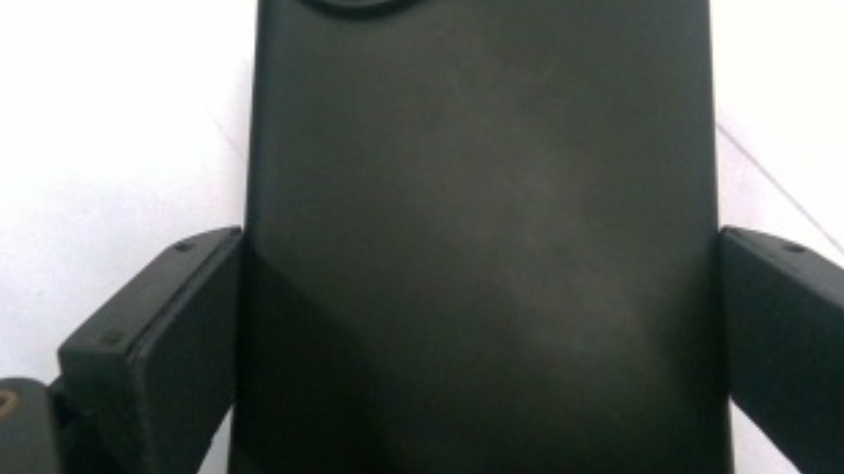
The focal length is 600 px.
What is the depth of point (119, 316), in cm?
6.4
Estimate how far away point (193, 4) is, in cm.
15.3
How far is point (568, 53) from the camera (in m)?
0.09
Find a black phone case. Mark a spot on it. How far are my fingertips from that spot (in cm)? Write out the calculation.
Where the fingertips would meet: pixel (468, 267), depth: about 11.2 cm
Black phone case: pixel (483, 382), depth: about 8.2 cm
Ahead = object depth - fingertip depth = 8.2 - 11.2 = -3.0 cm
Right of the fingertips: about 0.0 cm
Down from the fingertips: about 1.4 cm
Straight-line distance = sqrt(ahead^2 + right^2 + down^2) = sqrt((-3.0)^2 + 0.0^2 + 1.4^2) = 3.3 cm
